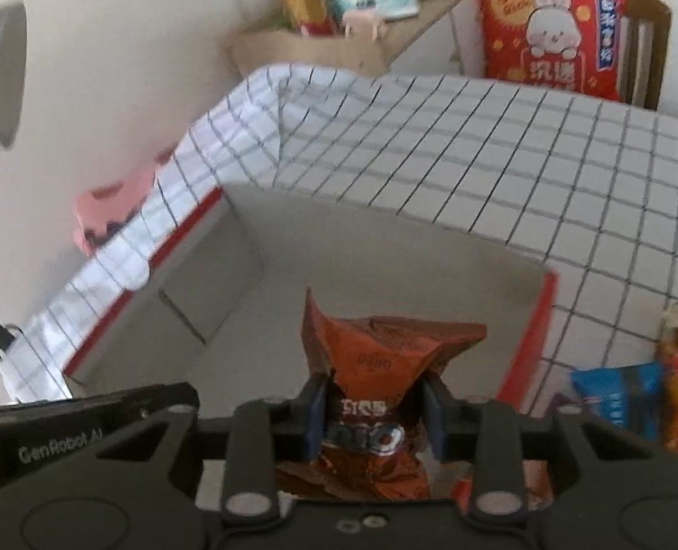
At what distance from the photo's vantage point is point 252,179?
0.539 meters

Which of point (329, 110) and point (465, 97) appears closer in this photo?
point (465, 97)

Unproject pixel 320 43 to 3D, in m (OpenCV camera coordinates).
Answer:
(-0.038, -0.381, 0.626)

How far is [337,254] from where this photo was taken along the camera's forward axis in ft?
1.091

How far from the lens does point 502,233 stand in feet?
1.190

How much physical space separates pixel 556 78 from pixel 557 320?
79.7 centimetres

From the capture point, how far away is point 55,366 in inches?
15.96

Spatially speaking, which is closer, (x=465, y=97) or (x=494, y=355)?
(x=494, y=355)

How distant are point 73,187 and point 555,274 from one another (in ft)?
2.279

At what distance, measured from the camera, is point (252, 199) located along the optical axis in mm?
343

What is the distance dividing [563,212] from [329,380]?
327 mm

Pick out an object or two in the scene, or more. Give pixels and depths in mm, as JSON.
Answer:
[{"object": "crinkled orange-brown foil snack bag", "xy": [386, 356], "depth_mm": 120}]

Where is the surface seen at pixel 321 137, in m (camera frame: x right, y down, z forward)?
(-0.025, -0.185, 0.554)

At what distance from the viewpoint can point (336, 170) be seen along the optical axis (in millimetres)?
497

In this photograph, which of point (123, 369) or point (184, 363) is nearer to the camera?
point (123, 369)

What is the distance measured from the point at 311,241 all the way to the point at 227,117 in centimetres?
38.0

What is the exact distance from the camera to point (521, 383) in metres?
0.216

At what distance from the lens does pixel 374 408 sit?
115 mm
